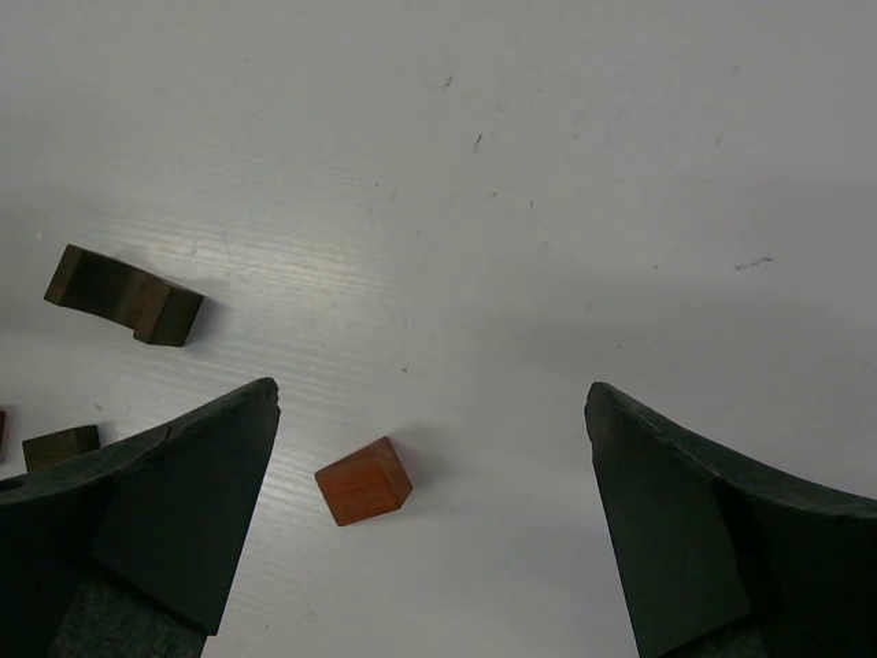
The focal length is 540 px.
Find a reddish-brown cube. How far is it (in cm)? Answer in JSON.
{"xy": [363, 480], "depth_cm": 23.7}
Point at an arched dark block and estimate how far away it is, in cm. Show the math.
Pixel: (125, 294)
Edge pixels: (114, 321), (136, 268)
Span in pixels = sqrt((136 - 114)**2 + (321 - 268)**2) = 57 px
True span ~ 2.9 cm
Distance = focal length * true span / span in pixels = 540 * 2.9 / 57 = 27.5 cm
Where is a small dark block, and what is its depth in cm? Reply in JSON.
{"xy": [59, 444], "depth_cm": 26.5}
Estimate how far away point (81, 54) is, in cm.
29.6
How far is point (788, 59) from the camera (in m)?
0.270
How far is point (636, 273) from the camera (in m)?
0.266
